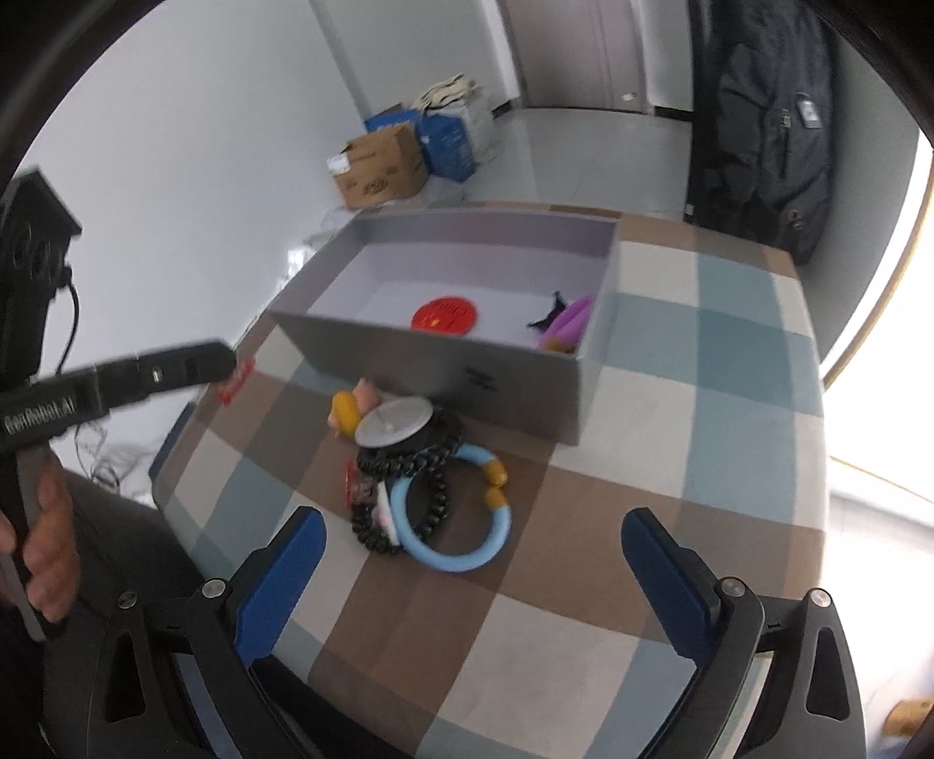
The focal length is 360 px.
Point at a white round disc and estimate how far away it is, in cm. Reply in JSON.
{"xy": [397, 420], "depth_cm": 17.4}
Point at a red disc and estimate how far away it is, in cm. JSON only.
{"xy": [449, 314], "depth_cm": 22.3}
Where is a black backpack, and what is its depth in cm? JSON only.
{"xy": [744, 170], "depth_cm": 25.6}
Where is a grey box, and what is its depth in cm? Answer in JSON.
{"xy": [348, 306], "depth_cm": 24.4}
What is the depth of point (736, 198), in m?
0.29
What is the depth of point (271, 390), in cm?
23.6
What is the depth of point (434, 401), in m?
0.19
